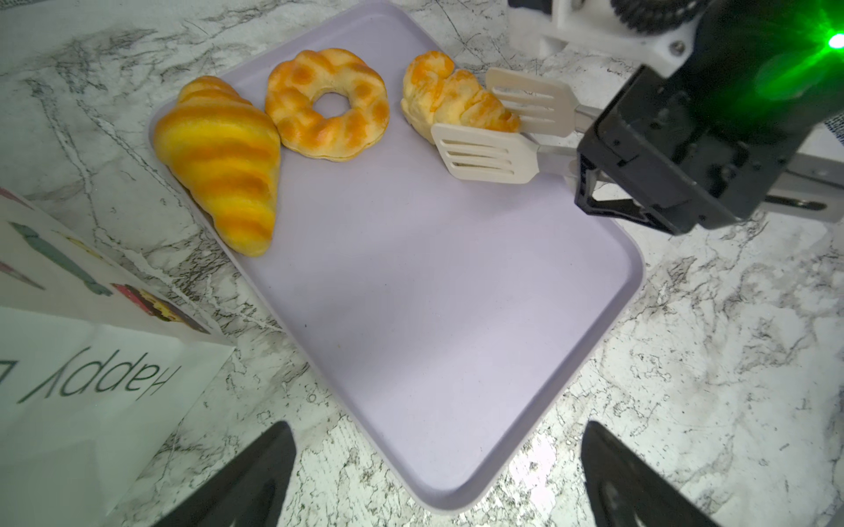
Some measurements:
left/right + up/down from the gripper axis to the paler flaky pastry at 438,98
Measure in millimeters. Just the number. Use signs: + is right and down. [6, -97]
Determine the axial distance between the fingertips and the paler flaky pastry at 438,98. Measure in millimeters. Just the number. 222
